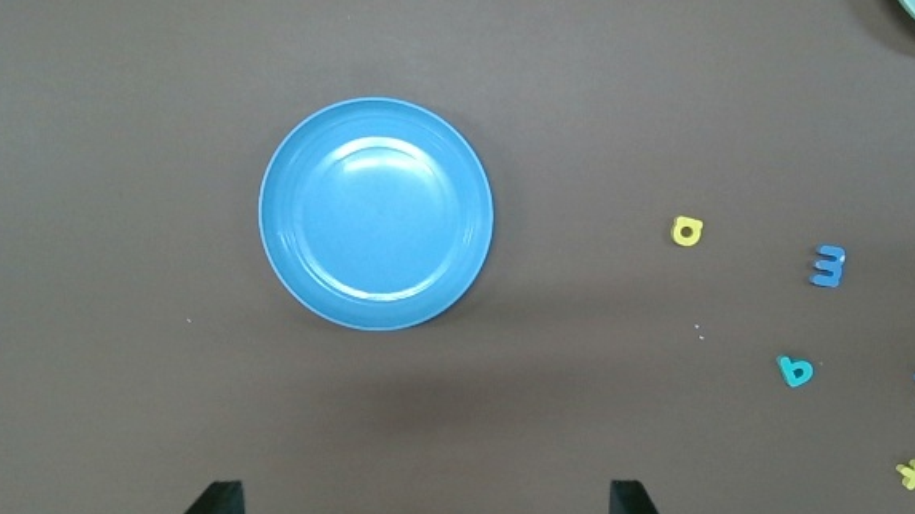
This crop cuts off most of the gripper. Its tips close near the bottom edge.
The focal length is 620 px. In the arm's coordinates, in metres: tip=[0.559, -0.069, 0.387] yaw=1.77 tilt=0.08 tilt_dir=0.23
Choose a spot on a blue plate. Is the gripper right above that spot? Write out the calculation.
Blue plate: at (376, 193)
Where the gripper would land: (455, 260)
Offset right in the picture ≈ -0.067 m
Offset up in the picture ≈ 0.058 m
Picture right, in the arm's axes = (cos(yaw), sin(yaw)) = (cos(1.77), sin(1.77)) = (-0.198, 0.980)
Picture up, in the arm's axes = (-sin(yaw), cos(yaw)) = (-0.980, -0.198)
Move = offset right · picture right + offset up · picture up = -0.067 · (-0.198, 0.980) + 0.058 · (-0.980, -0.198) = (-0.044, -0.077) m
Goal = tip + move = (0.559, -0.069) + (-0.044, -0.077) = (0.515, -0.146) m
Length of the move = √((-0.044)² + (-0.077)²) = 0.089 m
Lined up (within 0.02 m)? 0.089 ≥ 0.02, so no
